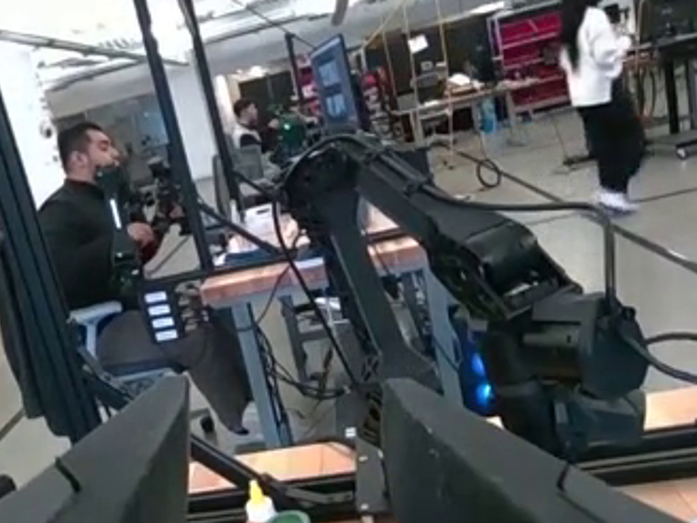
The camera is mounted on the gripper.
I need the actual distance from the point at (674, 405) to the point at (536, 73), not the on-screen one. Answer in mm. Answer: It's about 5426 mm.
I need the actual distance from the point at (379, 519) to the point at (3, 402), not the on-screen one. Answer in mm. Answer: It's about 3307 mm.
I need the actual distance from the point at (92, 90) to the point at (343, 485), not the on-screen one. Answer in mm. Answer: It's about 4788 mm.
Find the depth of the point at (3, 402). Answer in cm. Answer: Looks like 345.7 cm.
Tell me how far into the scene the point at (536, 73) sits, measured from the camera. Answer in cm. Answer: The camera is 595.5 cm from the point at (536, 73).
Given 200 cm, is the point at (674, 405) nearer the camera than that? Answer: Yes
